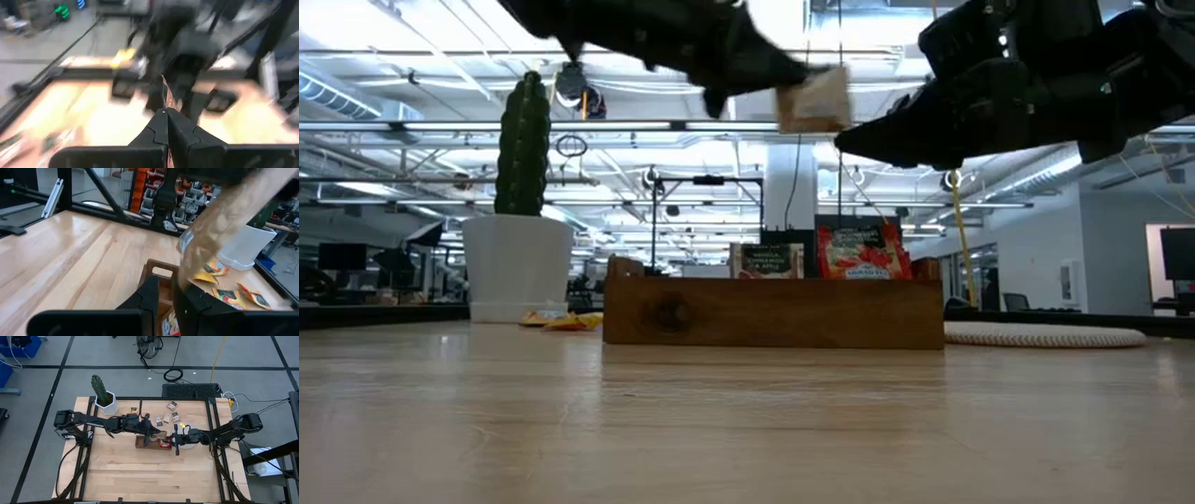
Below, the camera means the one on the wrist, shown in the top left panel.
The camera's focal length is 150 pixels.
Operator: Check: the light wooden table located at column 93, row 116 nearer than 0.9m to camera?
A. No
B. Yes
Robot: B
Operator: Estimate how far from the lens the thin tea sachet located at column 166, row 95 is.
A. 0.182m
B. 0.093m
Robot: A
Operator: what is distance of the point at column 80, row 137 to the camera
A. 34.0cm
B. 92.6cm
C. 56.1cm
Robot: A
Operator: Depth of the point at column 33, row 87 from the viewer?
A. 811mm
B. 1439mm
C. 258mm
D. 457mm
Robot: D
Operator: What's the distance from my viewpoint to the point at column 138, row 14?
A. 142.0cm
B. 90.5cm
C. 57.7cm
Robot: B
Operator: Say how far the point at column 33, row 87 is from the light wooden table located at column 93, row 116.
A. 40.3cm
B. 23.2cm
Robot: B
